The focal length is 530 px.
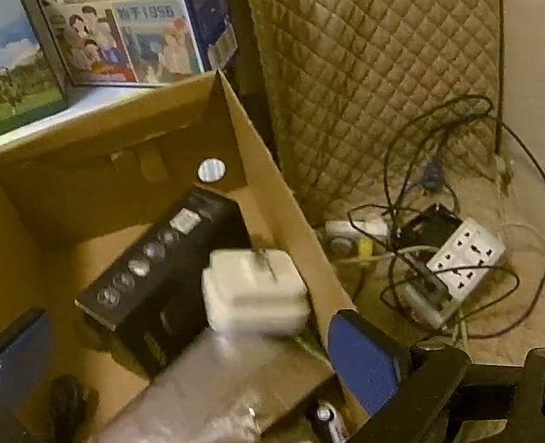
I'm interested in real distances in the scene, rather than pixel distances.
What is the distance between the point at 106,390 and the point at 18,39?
17.03 inches

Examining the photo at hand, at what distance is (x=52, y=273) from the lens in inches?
18.16

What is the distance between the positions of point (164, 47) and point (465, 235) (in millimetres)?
475

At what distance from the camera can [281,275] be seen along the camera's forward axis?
0.349 m

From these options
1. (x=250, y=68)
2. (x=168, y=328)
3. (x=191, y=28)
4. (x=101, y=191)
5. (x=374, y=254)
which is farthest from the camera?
(x=374, y=254)

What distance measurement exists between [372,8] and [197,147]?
15.74 inches

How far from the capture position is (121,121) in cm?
41.3

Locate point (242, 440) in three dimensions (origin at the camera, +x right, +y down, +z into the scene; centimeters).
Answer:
(-1.3, 11.7, 27.1)

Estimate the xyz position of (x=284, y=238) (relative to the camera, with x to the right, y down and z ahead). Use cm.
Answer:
(0.9, 1.2, 39.5)

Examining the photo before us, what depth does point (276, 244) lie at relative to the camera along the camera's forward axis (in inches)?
17.63

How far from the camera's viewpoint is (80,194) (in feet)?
1.473

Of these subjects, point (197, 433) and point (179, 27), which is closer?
point (197, 433)

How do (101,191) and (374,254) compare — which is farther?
(374,254)

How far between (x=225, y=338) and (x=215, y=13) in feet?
1.382

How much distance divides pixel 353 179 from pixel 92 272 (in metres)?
0.511

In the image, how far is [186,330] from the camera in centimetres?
35.9

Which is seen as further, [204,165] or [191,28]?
[191,28]

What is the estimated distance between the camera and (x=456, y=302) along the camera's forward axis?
70.1 centimetres

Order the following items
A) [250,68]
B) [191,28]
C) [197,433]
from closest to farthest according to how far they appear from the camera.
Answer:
[197,433]
[191,28]
[250,68]

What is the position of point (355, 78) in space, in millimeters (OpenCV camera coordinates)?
(124, -206, 763)

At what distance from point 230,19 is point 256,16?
0.044 metres

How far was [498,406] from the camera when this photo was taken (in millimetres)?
88

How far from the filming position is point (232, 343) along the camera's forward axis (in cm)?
33.0
